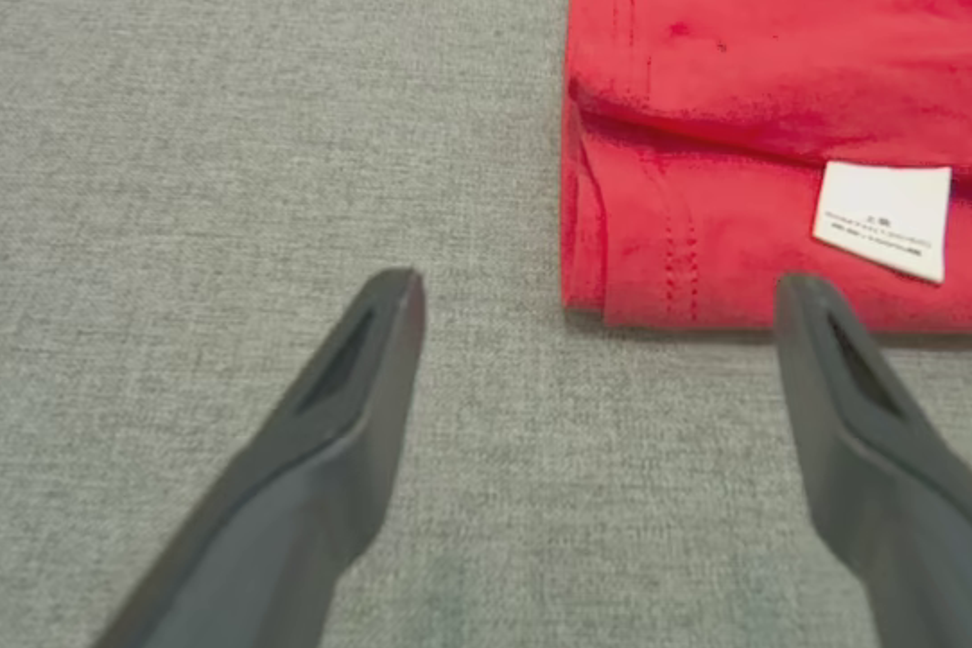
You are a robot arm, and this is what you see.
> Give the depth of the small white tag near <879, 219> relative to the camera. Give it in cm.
17.6 cm
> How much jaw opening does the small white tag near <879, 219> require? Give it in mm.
27 mm
